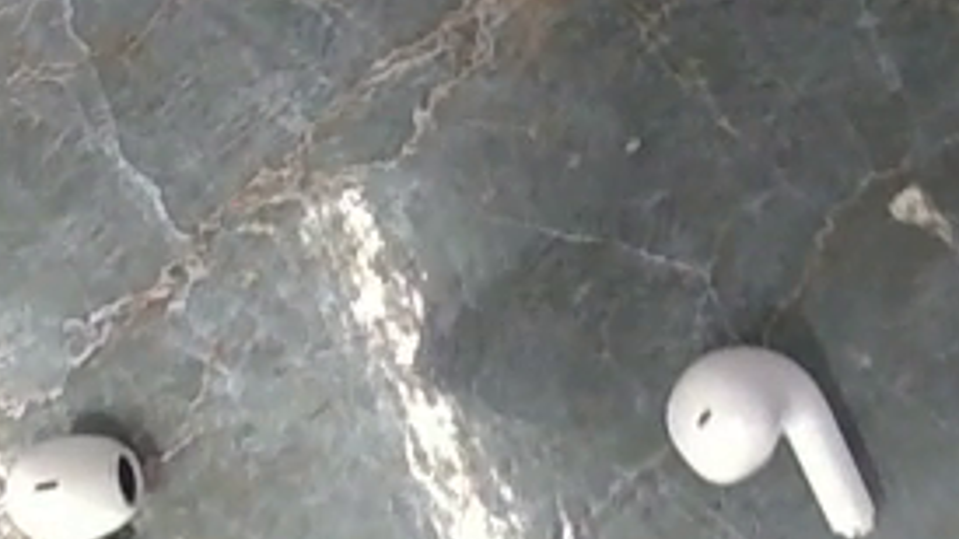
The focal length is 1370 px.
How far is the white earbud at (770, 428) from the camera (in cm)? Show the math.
Real span ≈ 2.6 cm
Edges: (673, 388), (855, 463)
Apparent span = √((855 - 673)² + (463 - 388)²) = 197 px
Depth = focal length · real span / apparent span = 1370 · 2.6 / 197 = 18.1 cm
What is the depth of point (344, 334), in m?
0.187
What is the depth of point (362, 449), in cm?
19.3
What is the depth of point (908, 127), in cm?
16.3
